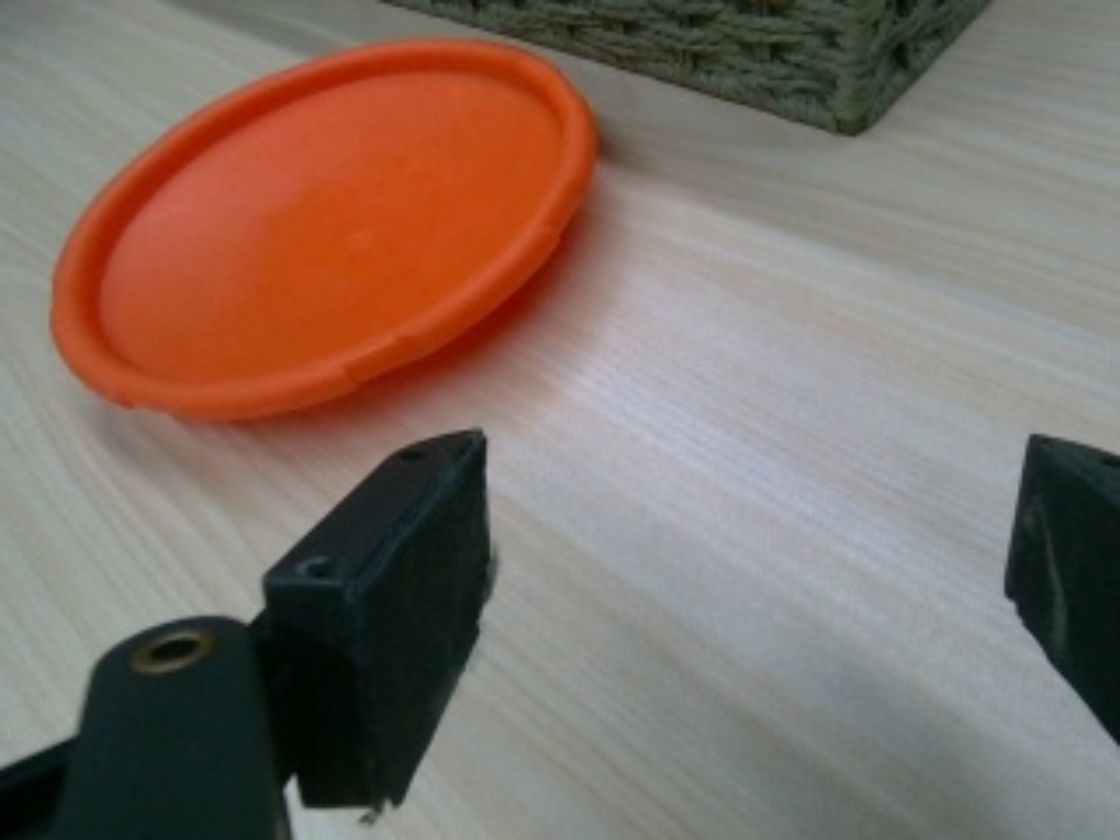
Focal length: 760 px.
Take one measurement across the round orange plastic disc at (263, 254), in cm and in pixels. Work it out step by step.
Physical size ≈ 14.4 cm
Opposite edges: (60, 351), (582, 103)
Size in pixels = sqrt((582 - 60)^2 + (351 - 103)^2) = 578 px
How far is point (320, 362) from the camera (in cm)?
16.2
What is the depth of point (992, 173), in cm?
19.9
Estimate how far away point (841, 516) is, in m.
0.150
